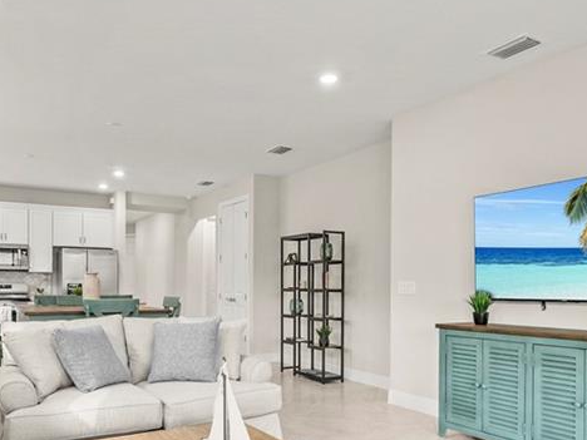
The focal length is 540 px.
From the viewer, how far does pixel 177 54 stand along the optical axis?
3.67 m

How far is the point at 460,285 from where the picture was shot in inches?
168

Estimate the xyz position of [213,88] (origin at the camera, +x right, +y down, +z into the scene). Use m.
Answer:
(-0.63, -0.98, 4.28)

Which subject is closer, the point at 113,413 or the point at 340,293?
the point at 113,413

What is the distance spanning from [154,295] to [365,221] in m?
6.20

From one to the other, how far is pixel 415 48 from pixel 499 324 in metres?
1.97

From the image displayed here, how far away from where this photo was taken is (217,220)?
825cm

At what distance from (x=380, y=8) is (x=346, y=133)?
2.47 m

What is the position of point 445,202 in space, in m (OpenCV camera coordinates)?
(1.21, -0.11, 4.50)

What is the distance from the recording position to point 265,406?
3115 millimetres

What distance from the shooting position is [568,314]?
354cm

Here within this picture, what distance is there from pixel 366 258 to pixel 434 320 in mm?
1654

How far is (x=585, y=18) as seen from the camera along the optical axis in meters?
3.34

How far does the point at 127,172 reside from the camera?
282 inches

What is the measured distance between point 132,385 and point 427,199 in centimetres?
286

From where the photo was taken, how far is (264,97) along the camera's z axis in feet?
14.8

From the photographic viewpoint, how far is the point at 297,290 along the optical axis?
654 cm

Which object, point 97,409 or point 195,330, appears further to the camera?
point 195,330

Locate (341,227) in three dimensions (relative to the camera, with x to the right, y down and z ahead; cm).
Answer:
(55, 13, 646)

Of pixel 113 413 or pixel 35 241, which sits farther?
pixel 35 241

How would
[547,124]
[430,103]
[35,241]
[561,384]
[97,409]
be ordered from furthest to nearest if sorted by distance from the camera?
[35,241] > [430,103] > [547,124] > [561,384] > [97,409]

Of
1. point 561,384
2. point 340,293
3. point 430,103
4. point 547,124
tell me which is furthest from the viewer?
point 340,293

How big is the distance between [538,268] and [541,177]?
24.6 inches
